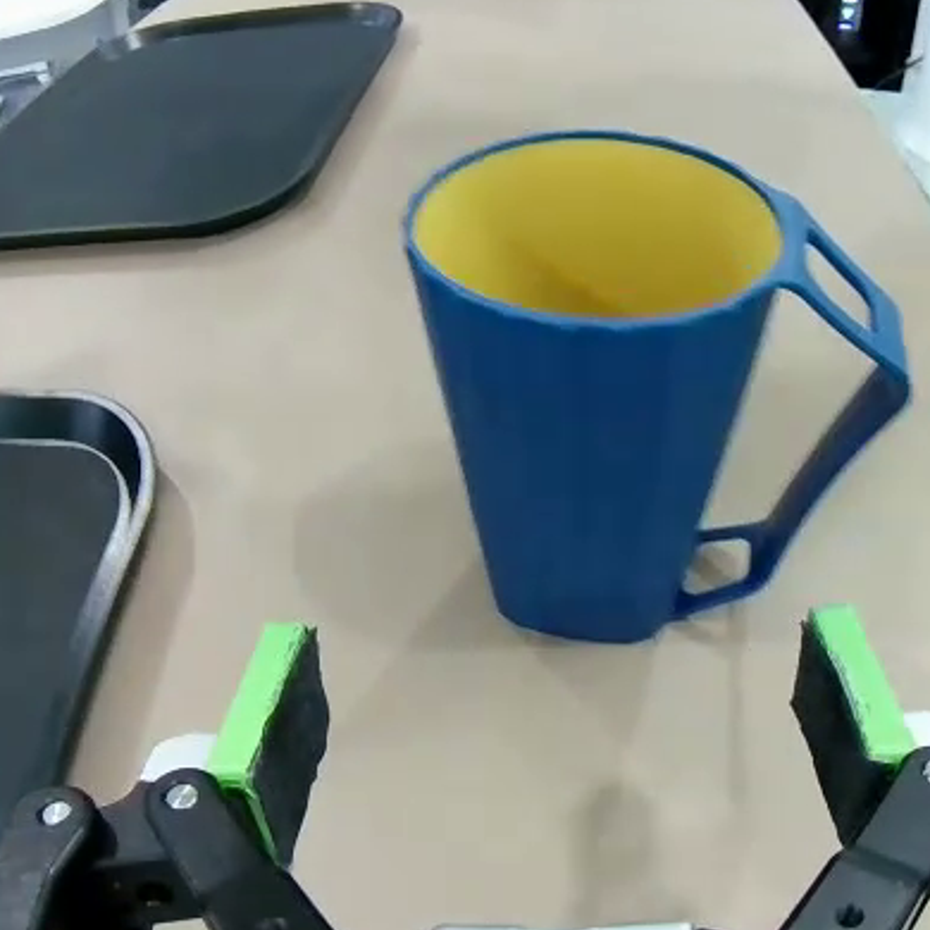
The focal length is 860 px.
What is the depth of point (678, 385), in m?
0.16
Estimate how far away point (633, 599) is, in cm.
21.7
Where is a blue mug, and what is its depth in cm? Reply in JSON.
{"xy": [599, 275], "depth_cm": 21.4}
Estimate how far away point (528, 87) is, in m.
0.51
